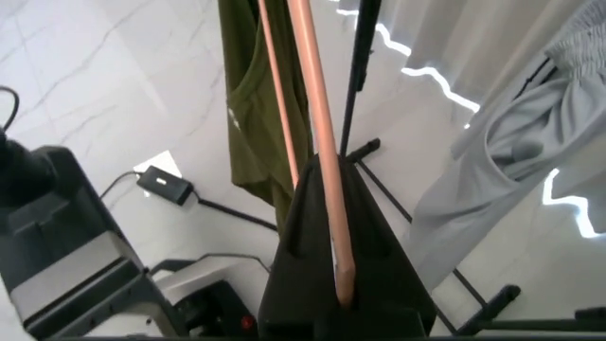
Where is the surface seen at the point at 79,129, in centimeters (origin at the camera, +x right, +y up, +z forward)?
(-99.4, 17.5, 136.3)

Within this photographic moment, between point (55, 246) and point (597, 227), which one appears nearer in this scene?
point (55, 246)

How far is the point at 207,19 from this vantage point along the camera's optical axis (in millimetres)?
1744

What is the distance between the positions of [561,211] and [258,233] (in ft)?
3.864

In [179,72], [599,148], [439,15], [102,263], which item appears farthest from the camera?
[179,72]

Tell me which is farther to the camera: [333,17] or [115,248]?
[333,17]

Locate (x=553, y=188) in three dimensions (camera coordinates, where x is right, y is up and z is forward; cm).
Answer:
(101.6, -8.0, 119.6)

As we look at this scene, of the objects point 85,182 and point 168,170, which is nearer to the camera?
point 85,182

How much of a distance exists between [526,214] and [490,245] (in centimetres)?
21.2

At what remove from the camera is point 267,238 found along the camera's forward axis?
3.753 feet

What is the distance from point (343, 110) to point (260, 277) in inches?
33.66

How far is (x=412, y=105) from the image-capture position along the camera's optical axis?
1.415 m

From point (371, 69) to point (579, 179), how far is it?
955 mm

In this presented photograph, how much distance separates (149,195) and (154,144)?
245 millimetres

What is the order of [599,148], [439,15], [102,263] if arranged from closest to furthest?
[102,263] < [599,148] < [439,15]

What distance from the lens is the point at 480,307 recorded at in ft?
3.316

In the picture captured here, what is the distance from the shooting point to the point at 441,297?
102.6 centimetres

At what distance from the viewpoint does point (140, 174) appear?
1259 mm

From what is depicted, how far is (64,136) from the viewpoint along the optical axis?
1.343 meters

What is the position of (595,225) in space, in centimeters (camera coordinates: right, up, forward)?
(111.1, -21.8, 112.1)

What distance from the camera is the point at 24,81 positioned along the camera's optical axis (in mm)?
1491

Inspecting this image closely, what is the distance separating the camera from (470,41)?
1.227m

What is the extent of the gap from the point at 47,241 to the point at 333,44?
1.492 meters
